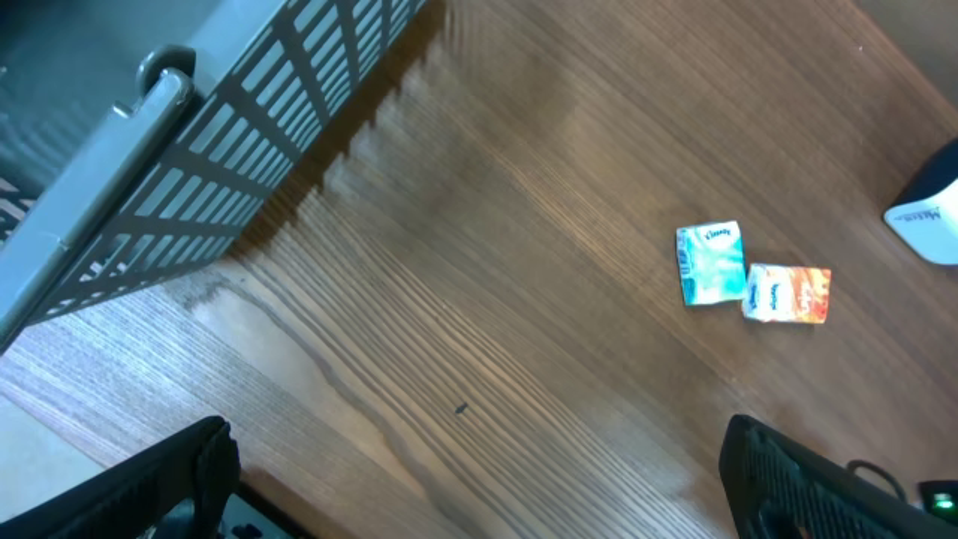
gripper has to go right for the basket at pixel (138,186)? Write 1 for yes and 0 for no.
0

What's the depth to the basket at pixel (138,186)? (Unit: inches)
About 7.5 inches.

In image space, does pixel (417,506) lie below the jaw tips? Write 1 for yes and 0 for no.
1.

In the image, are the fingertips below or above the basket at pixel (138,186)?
Below.

